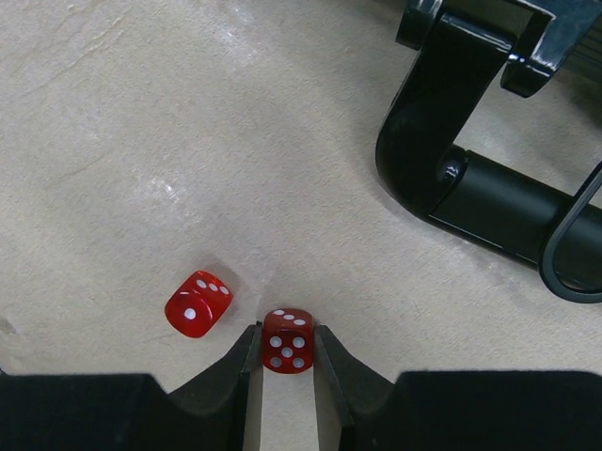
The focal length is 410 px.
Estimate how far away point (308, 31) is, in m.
0.13
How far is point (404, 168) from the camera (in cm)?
11.6
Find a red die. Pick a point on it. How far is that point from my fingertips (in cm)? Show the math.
Where the fingertips would meet: at (288, 331), depth ~ 14.6 cm
Red die: at (198, 304), depth ~ 14.1 cm
Forward = object depth - fingertip depth = 14.1 - 14.6 = -0.5 cm
Right of the fingertips ~ -3.1 cm
Down from the fingertips ~ -1.0 cm
Straight-line distance = sqrt(forward**2 + right**2 + down**2) = sqrt((-0.5)**2 + (-3.1)**2 + (-1.0)**2) = 3.3 cm
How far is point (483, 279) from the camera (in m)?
0.14
